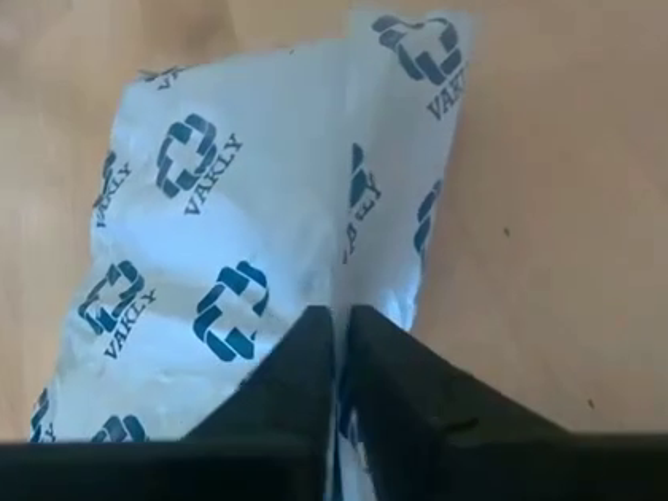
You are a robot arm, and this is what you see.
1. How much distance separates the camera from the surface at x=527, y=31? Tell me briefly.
The camera is 15.3 cm from the surface at x=527, y=31.
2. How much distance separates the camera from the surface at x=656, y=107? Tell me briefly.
The camera is 13.2 cm from the surface at x=656, y=107.
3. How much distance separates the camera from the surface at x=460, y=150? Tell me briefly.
The camera is 15.1 cm from the surface at x=460, y=150.
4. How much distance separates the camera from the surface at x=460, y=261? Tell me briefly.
The camera is 14.1 cm from the surface at x=460, y=261.
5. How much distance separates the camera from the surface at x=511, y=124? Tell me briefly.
The camera is 14.6 cm from the surface at x=511, y=124.
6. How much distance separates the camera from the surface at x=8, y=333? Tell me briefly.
The camera is 21.8 cm from the surface at x=8, y=333.
